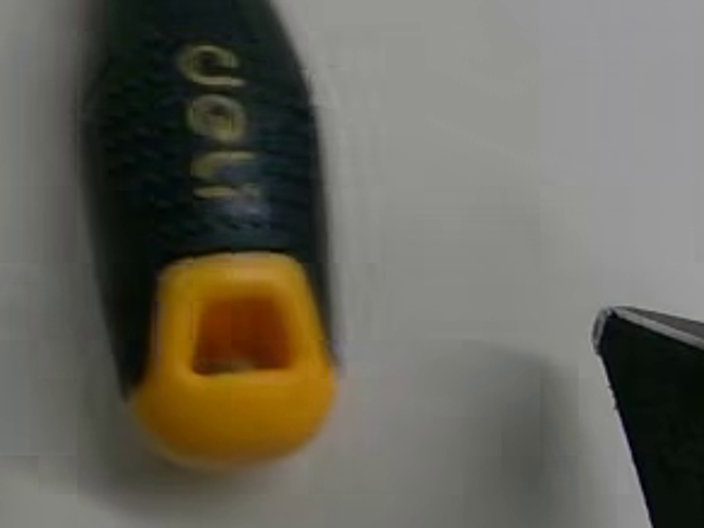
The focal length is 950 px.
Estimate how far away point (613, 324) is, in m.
0.10
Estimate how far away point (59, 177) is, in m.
0.10
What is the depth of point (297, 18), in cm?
11.6
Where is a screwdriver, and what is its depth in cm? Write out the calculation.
Pixel: (201, 155)
Edges: (83, 106), (303, 79)
Size in the image = sqrt((303 - 83)^2 + (106 - 79)^2) = 222 px
Actual size ≈ 2.4 cm
Distance = focal length * actual size / size in the image = 950 * 2.4 / 222 = 10.3 cm
